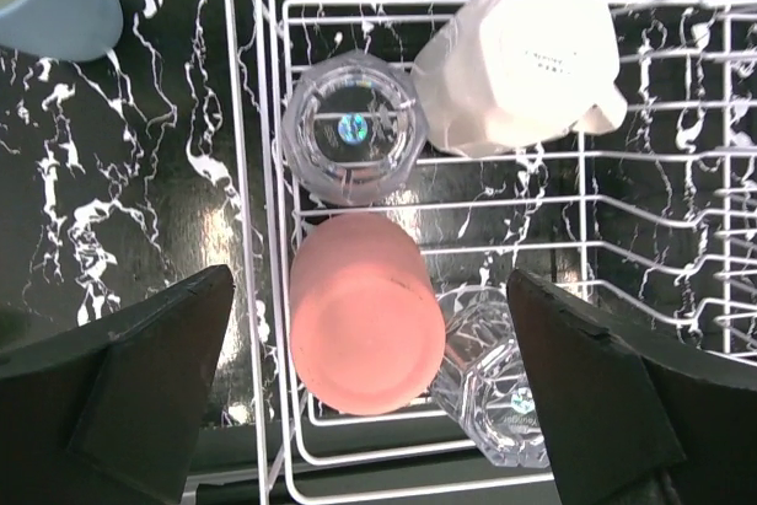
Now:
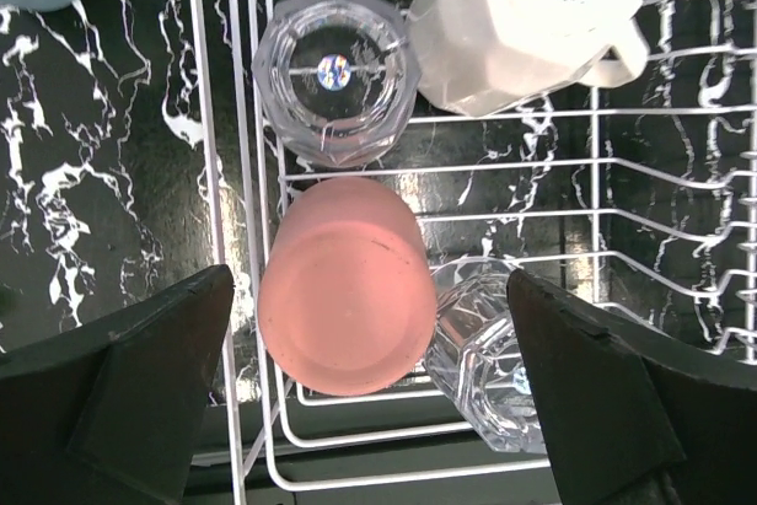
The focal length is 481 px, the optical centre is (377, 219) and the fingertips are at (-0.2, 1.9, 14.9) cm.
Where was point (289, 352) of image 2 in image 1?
[318, 377]
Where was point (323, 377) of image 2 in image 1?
[348, 398]
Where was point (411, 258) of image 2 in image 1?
[423, 294]
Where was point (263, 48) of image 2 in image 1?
[292, 106]
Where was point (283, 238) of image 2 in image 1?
[303, 272]
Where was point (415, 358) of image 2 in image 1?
[426, 379]
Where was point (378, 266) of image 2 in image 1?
[395, 301]
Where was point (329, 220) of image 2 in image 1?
[348, 258]
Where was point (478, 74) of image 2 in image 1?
[478, 127]
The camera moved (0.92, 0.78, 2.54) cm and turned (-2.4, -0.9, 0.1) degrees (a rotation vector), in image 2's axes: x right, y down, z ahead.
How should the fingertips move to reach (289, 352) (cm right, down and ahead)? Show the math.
Same point in image 1: (318, 377)
Lens distortion: small
With the camera's turn undone = (318, 377) rotated by (2.4, 0.9, -0.1) degrees = (327, 355)
Shift in x = 327 - 289 = 38 px
Pixels from centre = 327 - 377 = -50 px
Depth = (focal length · move right - pixels from centre · move ahead) / shift = (481 · 0.92 - (-50) · 2.54) / 38 = (442.52 - (-127)) / 38 = 569.52 / 38 = 15.0 cm
Right of the camera = (x - centre x) · depth / focal length = (289 - 377) · 15.0 / 481 = -2.7 cm
Down from the camera = (y - centre y) · depth / focal length = (352 - 219) · 15.0 / 481 = 4.1 cm
From the fingertips = (right, down, depth) - fingertips = (-2.7, 4.1, 15.0) - (-0.2, 1.9, 14.9) = (-2.5, 2.2, 0.1) cm
Between the fingers? maybe
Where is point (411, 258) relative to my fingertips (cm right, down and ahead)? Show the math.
Same point in image 1: (423, 294)
Lens distortion: small
With the camera's turn undone = (423, 294) rotated by (2.4, 0.9, -0.1) degrees = (430, 274)
Shift in x = 430 - 411 = 19 px
Pixels from centre = 430 - 377 = 53 px
Depth = (focal length · move right - pixels from centre · move ahead) / shift = (481 · 0.92 - 53 · 2.54) / 19 = (442.52 - 134.62) / 19 = 307.9 / 19 = 16.2 cm
Right of the camera = (x - centre x) · depth / focal length = (411 - 377) · 16.2 / 481 = 1.1 cm
Down from the camera = (y - centre y) · depth / focal length = (258 - 219) · 16.2 / 481 = 1.3 cm
From the fingertips = (right, down, depth) - fingertips = (1.1, 1.3, 16.2) - (-0.2, 1.9, 14.9) = (1.3, -0.6, 1.3) cm
Between the fingers? maybe
